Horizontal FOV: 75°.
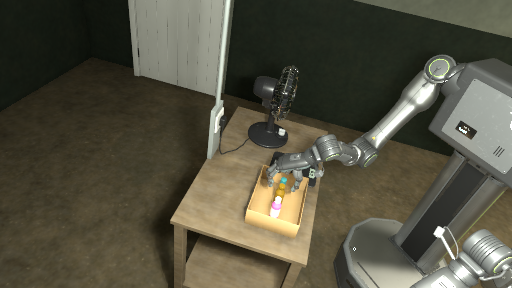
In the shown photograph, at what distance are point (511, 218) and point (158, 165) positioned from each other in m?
2.70

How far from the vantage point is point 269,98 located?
59.98 inches

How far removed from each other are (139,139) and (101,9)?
1419mm

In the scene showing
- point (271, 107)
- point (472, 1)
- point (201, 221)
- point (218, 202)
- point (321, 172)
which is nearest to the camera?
point (321, 172)

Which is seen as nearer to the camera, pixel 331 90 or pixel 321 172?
pixel 321 172

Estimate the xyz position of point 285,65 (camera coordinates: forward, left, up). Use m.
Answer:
(2.947, -0.261, 0.696)

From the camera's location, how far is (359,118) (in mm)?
3066

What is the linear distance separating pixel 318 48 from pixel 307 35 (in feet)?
0.47

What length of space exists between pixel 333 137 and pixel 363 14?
1.81 m

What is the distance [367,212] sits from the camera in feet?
7.75

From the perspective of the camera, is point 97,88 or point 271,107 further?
point 97,88

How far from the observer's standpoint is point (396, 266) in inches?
68.71

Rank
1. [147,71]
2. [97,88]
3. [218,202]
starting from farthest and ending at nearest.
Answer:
1. [147,71]
2. [97,88]
3. [218,202]

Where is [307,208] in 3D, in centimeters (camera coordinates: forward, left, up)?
(137.2, -21.3, -26.6)

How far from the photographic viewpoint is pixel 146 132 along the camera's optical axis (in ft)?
8.71

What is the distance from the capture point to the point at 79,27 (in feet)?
10.32

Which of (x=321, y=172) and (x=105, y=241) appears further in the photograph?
(x=105, y=241)

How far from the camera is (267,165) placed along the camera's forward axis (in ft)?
5.04

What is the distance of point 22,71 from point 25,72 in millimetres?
31

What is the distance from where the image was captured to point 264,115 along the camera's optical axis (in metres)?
1.85

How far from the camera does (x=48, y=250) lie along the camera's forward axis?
1.79m

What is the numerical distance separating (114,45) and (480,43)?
3.17m

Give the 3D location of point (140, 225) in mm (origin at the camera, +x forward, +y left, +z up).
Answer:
(1994, 693, -489)
